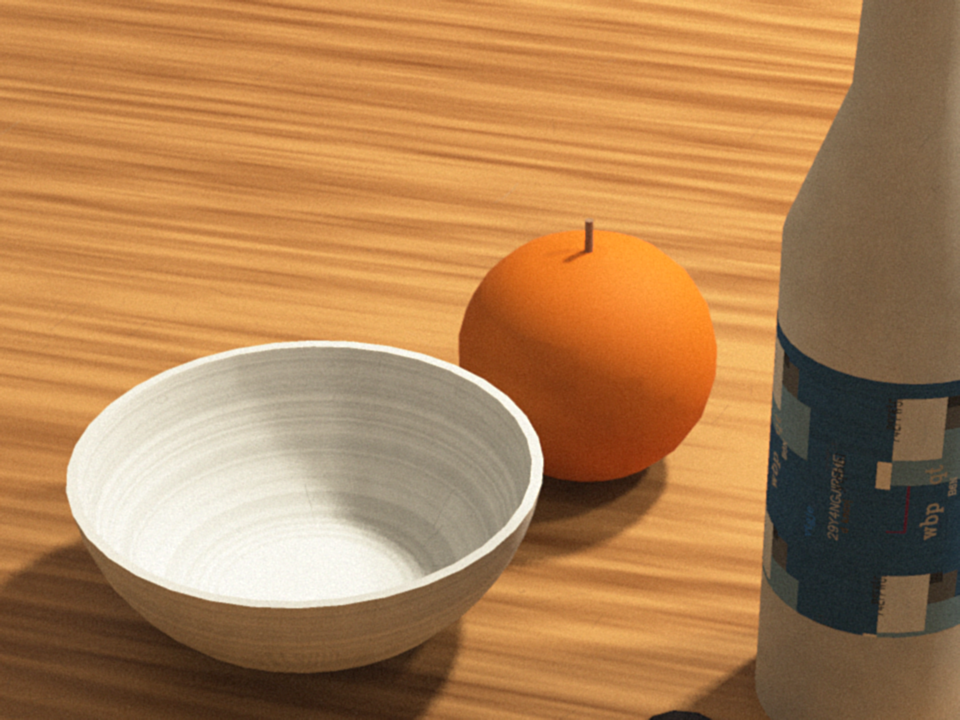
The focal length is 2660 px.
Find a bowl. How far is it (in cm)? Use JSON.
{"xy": [306, 500], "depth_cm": 77.3}
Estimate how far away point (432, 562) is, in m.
0.75
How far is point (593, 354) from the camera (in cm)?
75.1
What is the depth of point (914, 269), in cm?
61.2
